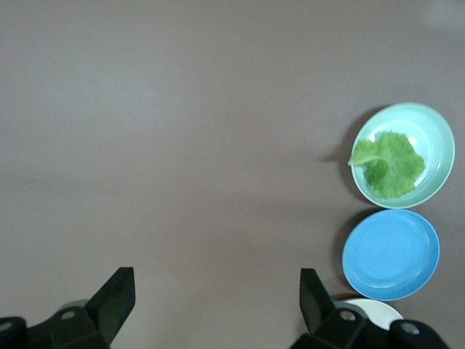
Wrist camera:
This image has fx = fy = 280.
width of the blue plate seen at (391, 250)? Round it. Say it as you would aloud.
Twenty centimetres
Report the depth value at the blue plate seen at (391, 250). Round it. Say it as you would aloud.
Fifty-eight centimetres
